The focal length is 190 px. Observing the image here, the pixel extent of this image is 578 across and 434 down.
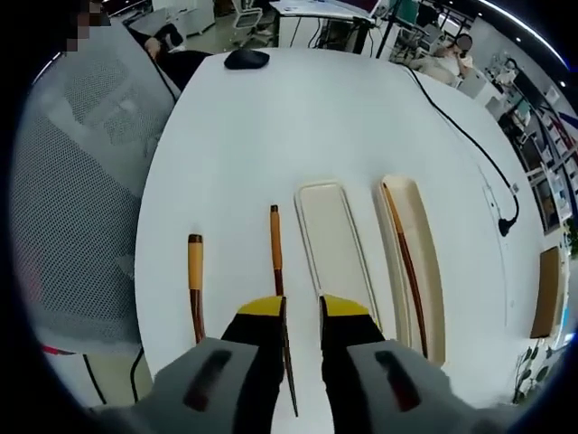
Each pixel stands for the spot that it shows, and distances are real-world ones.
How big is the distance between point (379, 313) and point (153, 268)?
0.245 meters

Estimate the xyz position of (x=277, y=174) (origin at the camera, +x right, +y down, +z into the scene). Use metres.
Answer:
(-0.023, -0.041, 0.210)

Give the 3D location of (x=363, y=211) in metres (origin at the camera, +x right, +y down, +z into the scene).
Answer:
(0.071, -0.001, 0.201)

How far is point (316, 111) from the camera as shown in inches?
10.18

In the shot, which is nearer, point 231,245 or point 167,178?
point 231,245

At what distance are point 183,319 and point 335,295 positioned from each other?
0.507ft

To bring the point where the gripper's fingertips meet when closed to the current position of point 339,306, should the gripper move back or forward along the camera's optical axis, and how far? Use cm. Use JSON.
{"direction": "back", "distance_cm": 3.6}

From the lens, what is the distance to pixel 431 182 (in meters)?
0.229

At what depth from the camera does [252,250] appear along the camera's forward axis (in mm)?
177

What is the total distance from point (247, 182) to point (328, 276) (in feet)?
0.428

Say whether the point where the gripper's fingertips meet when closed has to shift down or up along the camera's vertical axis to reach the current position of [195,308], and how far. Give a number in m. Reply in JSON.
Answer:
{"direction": "down", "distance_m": 0.036}

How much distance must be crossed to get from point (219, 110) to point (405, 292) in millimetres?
346

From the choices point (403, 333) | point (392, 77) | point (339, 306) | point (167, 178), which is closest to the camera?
point (339, 306)

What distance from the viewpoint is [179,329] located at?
0.452 feet

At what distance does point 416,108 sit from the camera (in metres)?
0.305

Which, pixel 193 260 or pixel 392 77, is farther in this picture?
pixel 392 77

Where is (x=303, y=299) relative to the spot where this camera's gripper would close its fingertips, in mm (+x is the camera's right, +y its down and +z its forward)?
(-6, 26, 36)

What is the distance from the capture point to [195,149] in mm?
218

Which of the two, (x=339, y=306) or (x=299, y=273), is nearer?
(x=339, y=306)

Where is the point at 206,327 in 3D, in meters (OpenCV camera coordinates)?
(-0.089, 0.112, 0.143)

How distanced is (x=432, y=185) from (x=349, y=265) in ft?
0.581

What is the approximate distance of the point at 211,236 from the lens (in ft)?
0.586

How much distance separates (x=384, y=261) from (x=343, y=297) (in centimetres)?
5.7

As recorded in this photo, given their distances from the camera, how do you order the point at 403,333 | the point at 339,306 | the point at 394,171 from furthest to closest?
the point at 394,171
the point at 403,333
the point at 339,306

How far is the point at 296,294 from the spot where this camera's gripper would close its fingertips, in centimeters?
4.5

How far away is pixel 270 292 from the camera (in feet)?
0.537

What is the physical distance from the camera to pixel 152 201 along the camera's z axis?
0.187 meters
